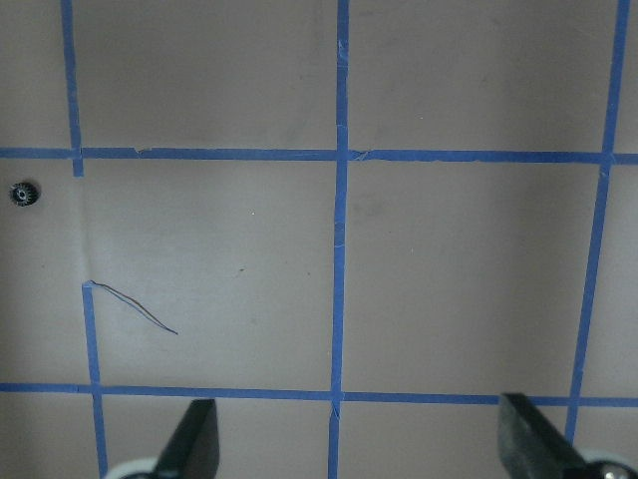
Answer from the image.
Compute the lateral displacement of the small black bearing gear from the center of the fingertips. left 29.2 cm
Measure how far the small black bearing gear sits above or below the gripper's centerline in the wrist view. up 7.5 cm
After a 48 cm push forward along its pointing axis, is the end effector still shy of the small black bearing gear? nope
